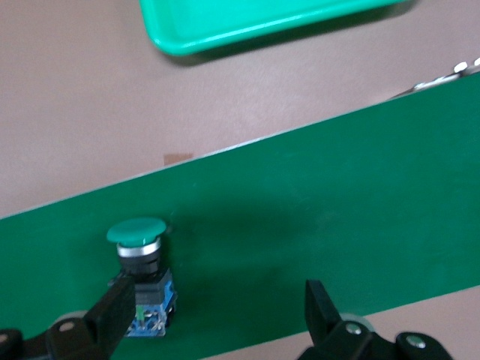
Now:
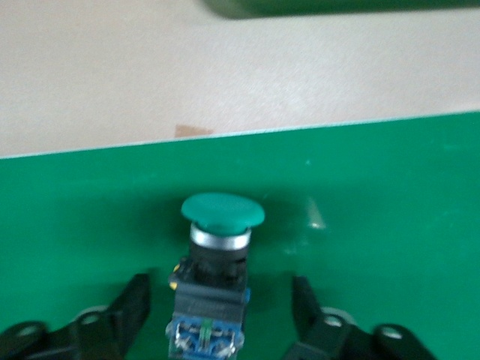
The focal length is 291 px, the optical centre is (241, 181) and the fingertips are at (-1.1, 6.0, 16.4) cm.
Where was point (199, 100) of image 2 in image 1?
[178, 132]
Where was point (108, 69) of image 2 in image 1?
[103, 122]
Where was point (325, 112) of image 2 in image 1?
[275, 122]
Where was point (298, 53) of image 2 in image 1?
[246, 82]
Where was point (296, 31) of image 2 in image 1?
[240, 65]
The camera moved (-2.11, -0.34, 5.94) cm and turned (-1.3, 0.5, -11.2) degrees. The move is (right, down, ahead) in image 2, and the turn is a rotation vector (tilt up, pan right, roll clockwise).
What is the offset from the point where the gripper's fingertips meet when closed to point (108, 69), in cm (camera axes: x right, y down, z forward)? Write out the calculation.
Same point in image 1: (103, 122)
Lens distortion: small
Corrected for the turn = (103, 122) rotated by (1.3, -0.5, 11.2) degrees = (114, 89)
Parallax in y = 89 - 69 = 20 px
Pixels from centre = 89 - 181 = -92 px
Depth = (focal length * move down - pixels from centre * move ahead) / parallax = (291 * (-0.34) - (-92) * 5.94) / 20 = (-98.94 - (-546.48)) / 20 = 447.54 / 20 = 22.4 cm
Right of the camera ≈ -10.4 cm
Down from the camera ≈ -8.7 cm
From the fingertips = (right, down, depth) - fingertips = (-10.4, -8.7, 22.4) - (-1.1, 6.0, 16.4) = (-9.3, -14.7, 6.0) cm
Between the fingers? no
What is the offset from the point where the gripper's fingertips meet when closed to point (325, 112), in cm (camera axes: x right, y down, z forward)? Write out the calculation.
Same point in image 1: (275, 122)
Lens distortion: small
Corrected for the turn = (275, 122) rotated by (1.3, -0.5, 11.2) degrees = (284, 123)
Parallax in x = 284 - 325 = -41 px
Pixels from centre = 284 - 241 = 43 px
Depth = (focal length * move right - pixels from centre * move ahead) / parallax = (291 * (-2.11) - 43 * 5.94) / (-41) = (-614.01 - 255.42) / (-41) = -869.43 / (-41) = 21.2 cm
Right of the camera = (x - centre x) * depth / focal length = (325 - 241) * 21.2 / 291 = 6.1 cm
Down from the camera = (y - centre y) * depth / focal length = (112 - 181) * 21.2 / 291 = -5.0 cm
From the fingertips = (right, down, depth) - fingertips = (6.1, -5.0, 21.2) - (-1.1, 6.0, 16.4) = (7.2, -11.0, 4.8) cm
Between the fingers? no
